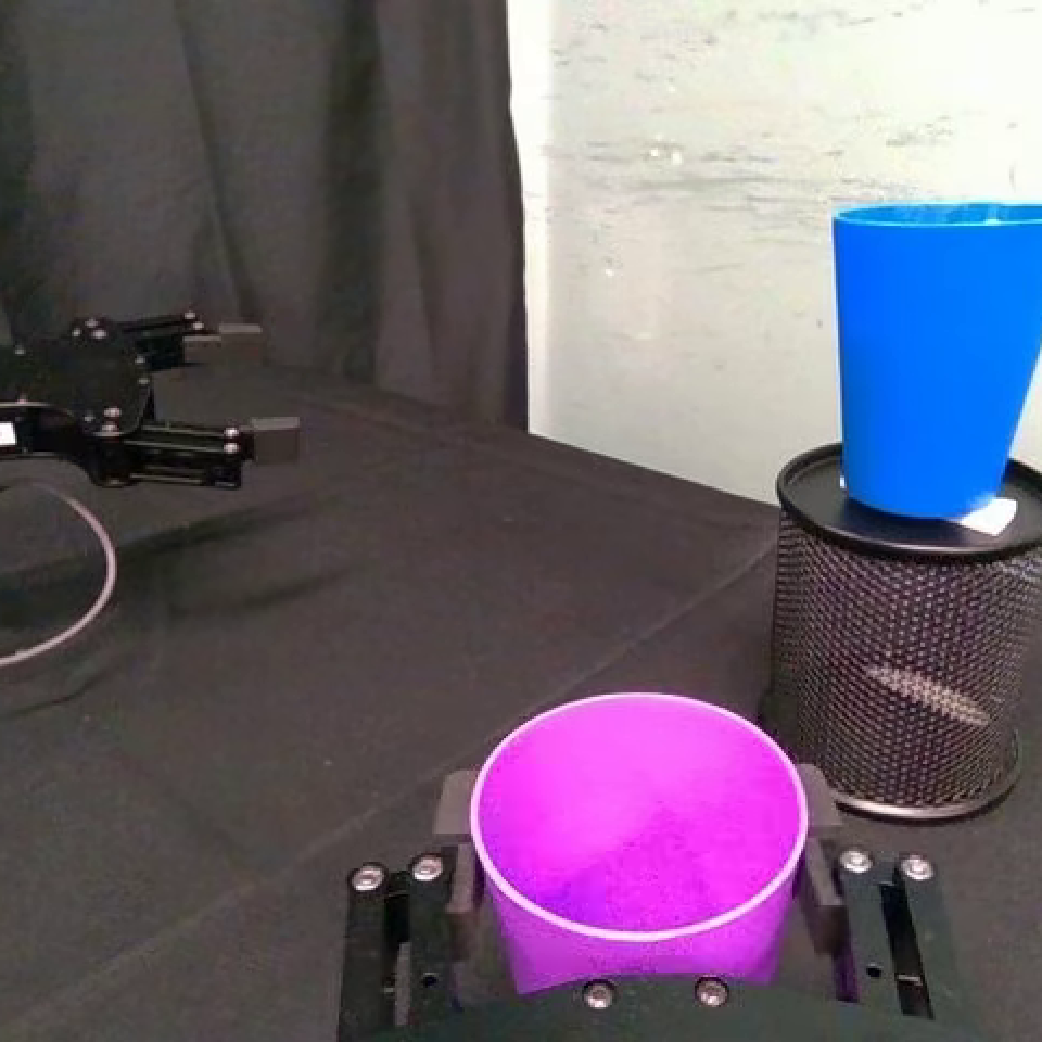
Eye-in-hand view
**Question:** camera to the blue cup located at (945, 283) distance pls
[cm]
**Answer:** 20.8 centimeters.

**Question:** How far from the purple cup located at (641, 819) is the blue cup located at (945, 283)? [cm]
**Answer:** 14.6 centimeters.

**Question:** Quick question, how long is the blue cup located at (945, 283)? [cm]
**Answer:** 9.2 centimeters.

**Question:** What distance is the purple cup located at (641, 819) from the camera at? [cm]
**Answer:** 16.9 centimeters.

